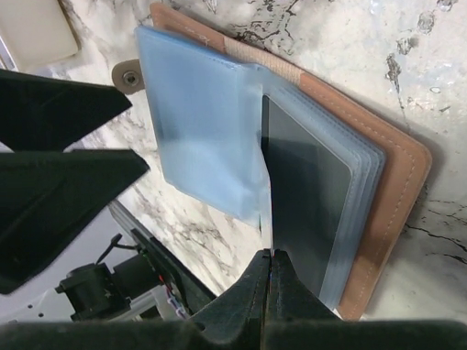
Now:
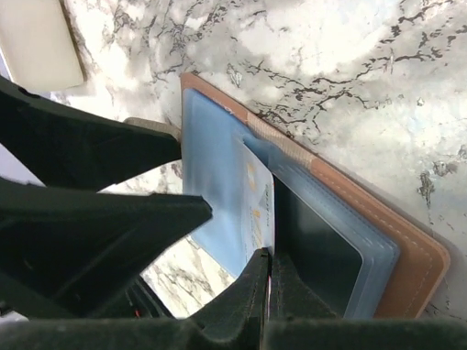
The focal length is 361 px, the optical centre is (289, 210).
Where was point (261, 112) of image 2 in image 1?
[238, 34]
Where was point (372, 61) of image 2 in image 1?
out of view
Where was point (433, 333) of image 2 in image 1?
on the gripper
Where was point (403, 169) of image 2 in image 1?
[370, 57]
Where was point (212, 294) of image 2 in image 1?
[222, 242]
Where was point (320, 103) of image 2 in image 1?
[289, 9]
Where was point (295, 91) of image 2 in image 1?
[266, 2]
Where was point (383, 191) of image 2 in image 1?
[355, 86]
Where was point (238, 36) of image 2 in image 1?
out of view
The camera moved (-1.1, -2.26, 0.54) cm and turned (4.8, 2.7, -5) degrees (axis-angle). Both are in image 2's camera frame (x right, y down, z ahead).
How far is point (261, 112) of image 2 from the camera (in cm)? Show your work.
In image 1: (238, 34)
Lens distortion: small
Without the rotation = (238, 34) rotated by (-4.8, -2.7, 5) degrees = (237, 65)
Shift in y = 65 - 112 = -47 px
Pixels from centre = 65 - 210 = -145 px
Depth = (focal length * move down - pixels from centre * move ahead) / shift = (361 * (-2.26) - (-145) * 0.54) / (-47) = (-815.86 - (-78.3)) / (-47) = -737.56 / (-47) = 15.7 cm
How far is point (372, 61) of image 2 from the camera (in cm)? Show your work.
In image 1: out of view, so can't triangulate
Estimated depth: about 10.2 cm
